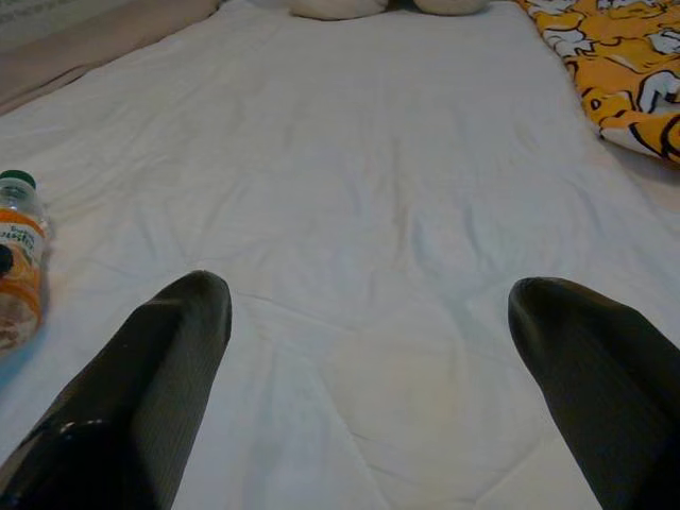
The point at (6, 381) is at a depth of 28 centimetres.
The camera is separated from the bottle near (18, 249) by 33 centimetres.
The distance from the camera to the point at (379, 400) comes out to 25 centimetres.
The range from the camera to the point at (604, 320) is 7 centimetres.
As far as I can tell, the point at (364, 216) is 39 centimetres from the camera.
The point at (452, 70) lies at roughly 68 centimetres from the camera.
